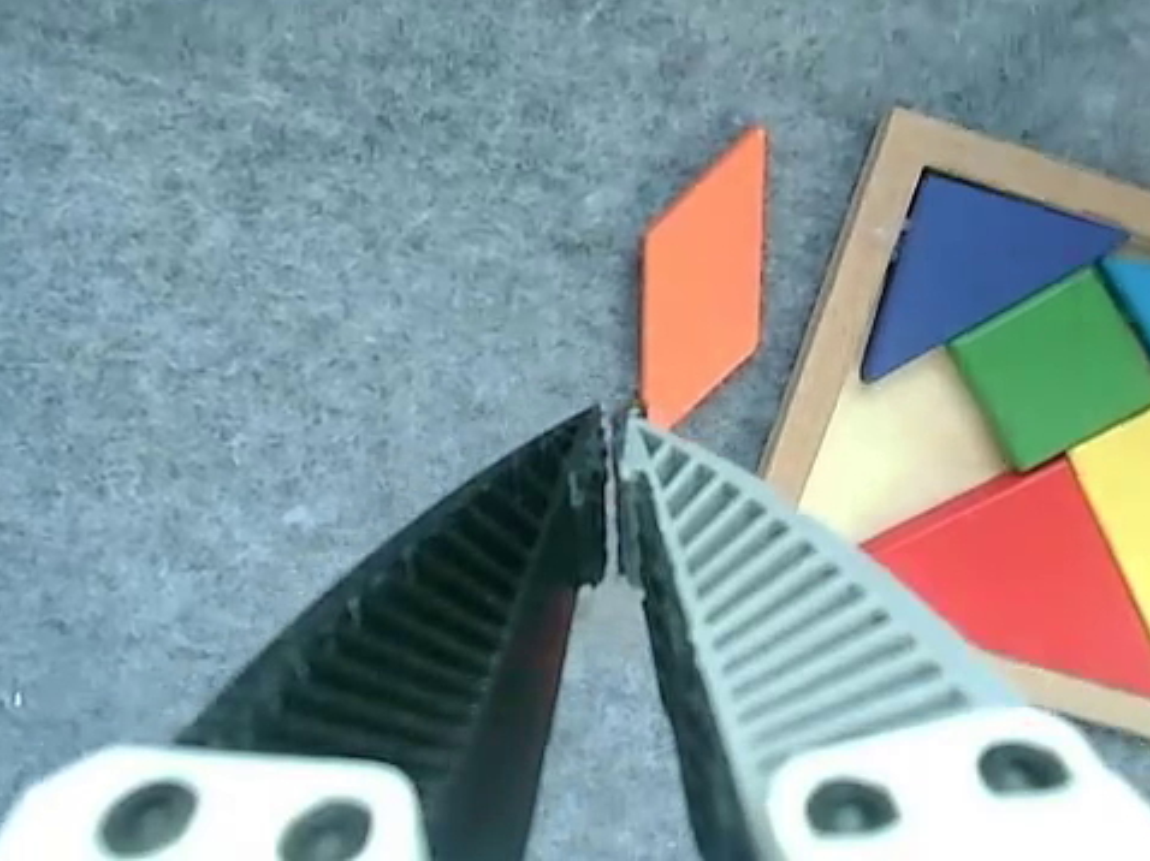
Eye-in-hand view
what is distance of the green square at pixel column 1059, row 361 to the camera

24.0cm

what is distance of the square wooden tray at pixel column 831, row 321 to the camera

23.9cm

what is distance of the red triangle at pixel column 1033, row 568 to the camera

24.8cm

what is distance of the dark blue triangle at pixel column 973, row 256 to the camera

23.7cm

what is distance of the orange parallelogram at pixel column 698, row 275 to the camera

23.4cm

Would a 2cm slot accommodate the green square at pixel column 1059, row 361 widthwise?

no

